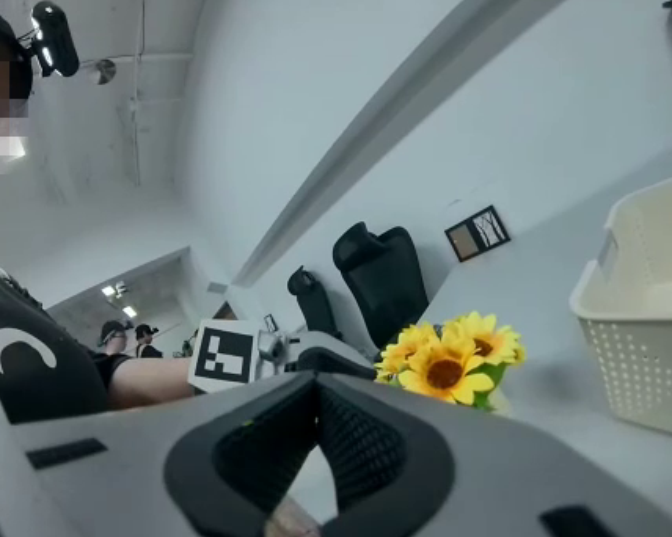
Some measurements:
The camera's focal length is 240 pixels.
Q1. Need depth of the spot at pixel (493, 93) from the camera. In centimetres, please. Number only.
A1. 59.8

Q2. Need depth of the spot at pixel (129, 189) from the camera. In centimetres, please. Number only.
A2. 207.3

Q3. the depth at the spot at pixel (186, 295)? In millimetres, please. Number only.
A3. 4509

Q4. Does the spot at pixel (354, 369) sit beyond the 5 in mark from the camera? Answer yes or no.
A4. yes

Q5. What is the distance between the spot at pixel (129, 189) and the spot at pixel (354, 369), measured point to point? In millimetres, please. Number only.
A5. 3130

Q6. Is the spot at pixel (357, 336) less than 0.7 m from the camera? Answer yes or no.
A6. no

